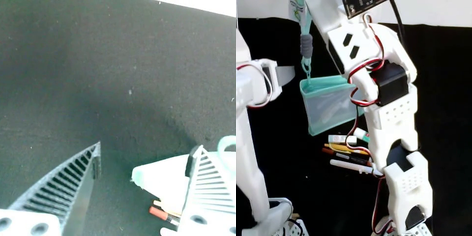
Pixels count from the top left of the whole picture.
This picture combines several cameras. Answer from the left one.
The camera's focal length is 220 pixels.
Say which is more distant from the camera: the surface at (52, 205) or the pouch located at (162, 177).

The pouch located at (162, 177).

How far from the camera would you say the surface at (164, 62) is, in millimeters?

372 millimeters.

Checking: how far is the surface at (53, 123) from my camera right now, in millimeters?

334 millimeters.

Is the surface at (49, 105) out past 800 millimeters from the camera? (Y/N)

N.

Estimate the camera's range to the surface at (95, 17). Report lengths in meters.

0.38 meters.

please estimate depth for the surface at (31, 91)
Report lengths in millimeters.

340 millimeters.

